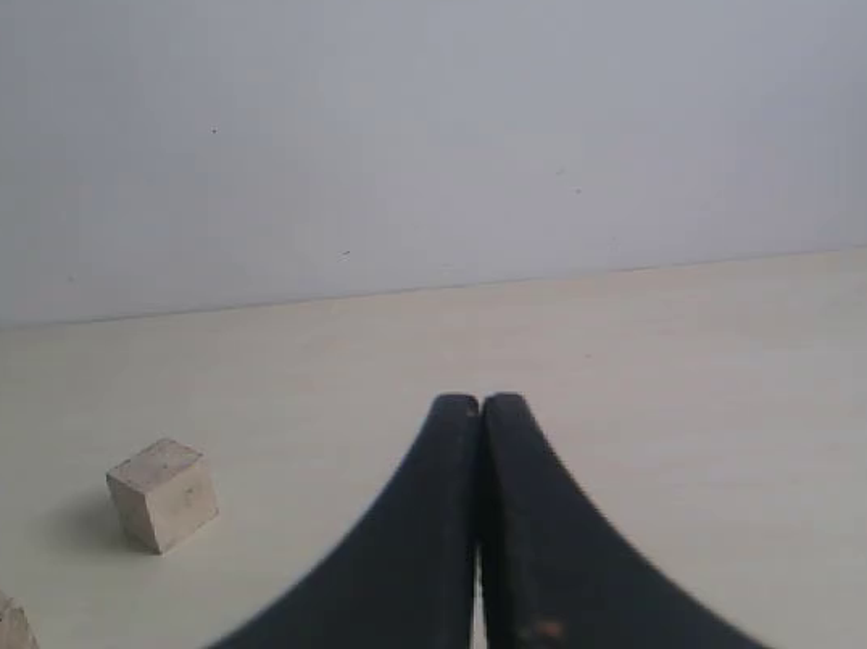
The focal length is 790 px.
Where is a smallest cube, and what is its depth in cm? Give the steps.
Location: (161, 488)
Opposite edges: (139, 452), (189, 535)
Size in pixels = √((189 - 139)² + (535 - 452)²) = 97 px
Real size ≈ 5.3 cm
Distance = focal length · real size / size in pixels = 790 · 5.3 / 97 = 43.2 cm
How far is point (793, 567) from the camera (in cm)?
38.8
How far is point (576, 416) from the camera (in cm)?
51.9
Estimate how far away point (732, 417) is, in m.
0.504
